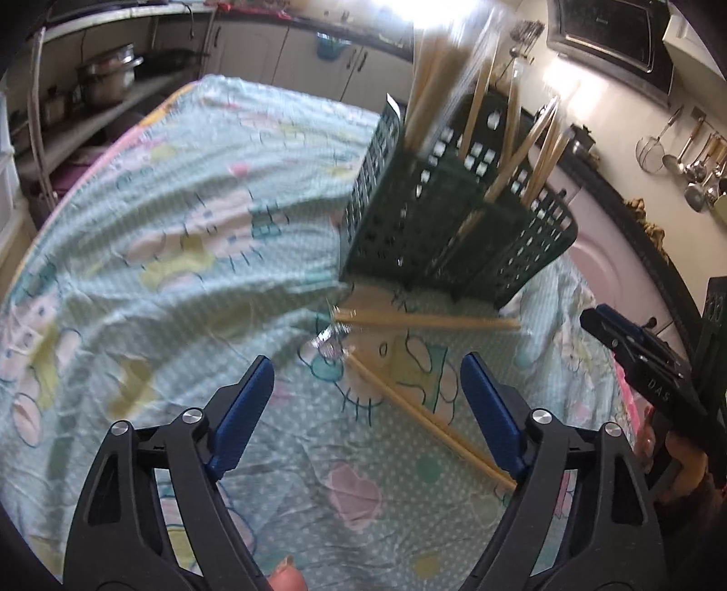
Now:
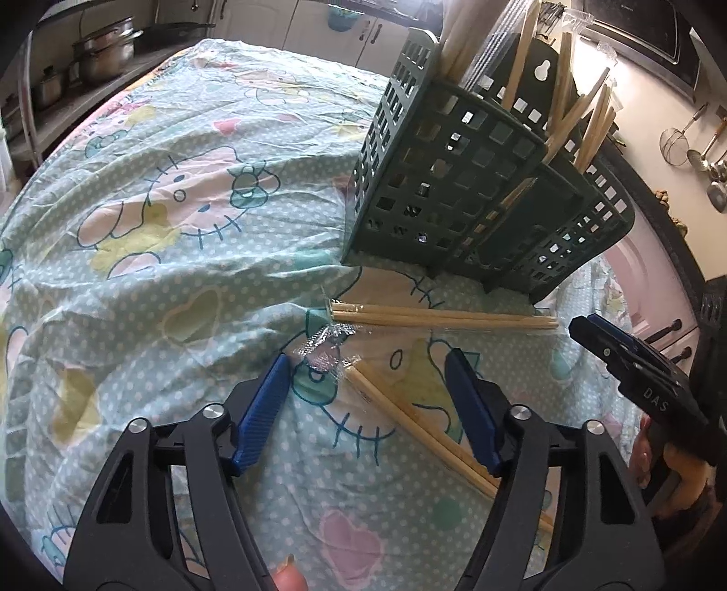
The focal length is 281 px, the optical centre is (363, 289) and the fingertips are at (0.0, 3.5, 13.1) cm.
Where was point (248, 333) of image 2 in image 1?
[275, 332]
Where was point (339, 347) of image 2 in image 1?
[341, 342]
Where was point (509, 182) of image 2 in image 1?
[460, 216]
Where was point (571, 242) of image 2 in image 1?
[522, 257]
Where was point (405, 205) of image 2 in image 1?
[384, 237]
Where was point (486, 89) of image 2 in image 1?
[448, 139]
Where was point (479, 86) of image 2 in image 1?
[441, 138]
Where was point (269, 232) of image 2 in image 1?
[284, 259]
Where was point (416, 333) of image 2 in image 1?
[397, 331]
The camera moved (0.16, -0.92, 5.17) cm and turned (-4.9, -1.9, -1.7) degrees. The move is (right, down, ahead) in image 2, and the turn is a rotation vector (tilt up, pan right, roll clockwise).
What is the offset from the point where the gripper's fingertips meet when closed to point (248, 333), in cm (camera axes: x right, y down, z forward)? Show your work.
Same point in image 1: (275, 332)
Lens distortion: too large to triangulate
Depth by eye ≈ 11.2 cm
Right of the camera ≈ -4.9 cm
Down from the camera ≈ 1.9 cm
Offset = (right, down, depth) - fingertips = (-4.9, 1.9, 11.2) - (0.0, 3.5, 13.1) = (-4.9, -1.6, -1.9) cm
If I closed now, would that point be between the fingertips? no
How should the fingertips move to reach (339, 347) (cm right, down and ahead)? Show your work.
Same point in image 1: (341, 342)
Lens distortion: small
Without the rotation = (341, 342) rotated by (4.9, 1.9, 1.7) degrees = (349, 317)
Disparity in y = 317 - 347 = -30 px
Pixels from centre = 317 - 289 = 28 px
Depth = (focal length · move down - pixels from centre · move ahead) / disparity = (281 · (-0.92) - 28 · 5.17) / (-30) = (-258.52 - 144.76) / (-30) = -403.28 / (-30) = 13.4 cm
Right of the camera = (x - centre x) · depth / focal length = (339 - 363) · 13.4 / 281 = -1.1 cm
Down from the camera = (y - centre y) · depth / focal length = (347 - 289) · 13.4 / 281 = 2.8 cm
Offset = (right, down, depth) - fingertips = (-1.1, 2.8, 13.4) - (0.0, 3.5, 13.1) = (-1.1, -0.7, 0.3) cm
If I closed now, would that point be between the fingertips? maybe
